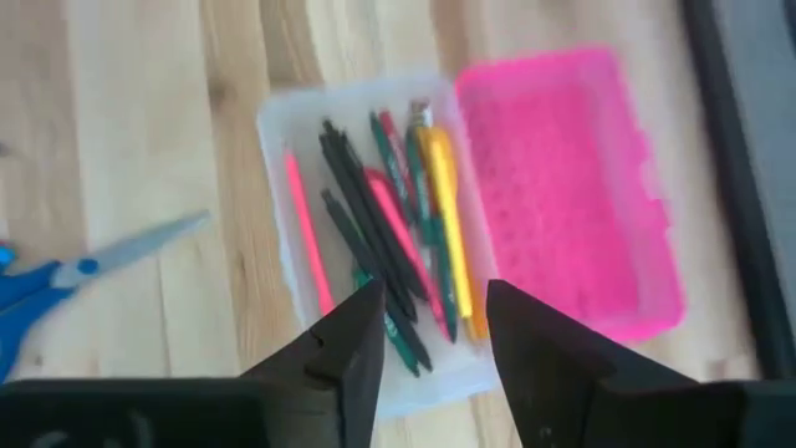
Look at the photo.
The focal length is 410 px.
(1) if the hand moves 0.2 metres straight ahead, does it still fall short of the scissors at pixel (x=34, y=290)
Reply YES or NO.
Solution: NO
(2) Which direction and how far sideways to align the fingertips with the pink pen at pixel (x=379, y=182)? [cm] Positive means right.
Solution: -2.5
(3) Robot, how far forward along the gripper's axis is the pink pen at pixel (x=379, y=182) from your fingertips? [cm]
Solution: 18.1
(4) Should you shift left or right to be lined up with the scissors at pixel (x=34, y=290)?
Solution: left
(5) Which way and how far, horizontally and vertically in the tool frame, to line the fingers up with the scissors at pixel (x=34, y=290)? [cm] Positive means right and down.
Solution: -24.2, 7.0
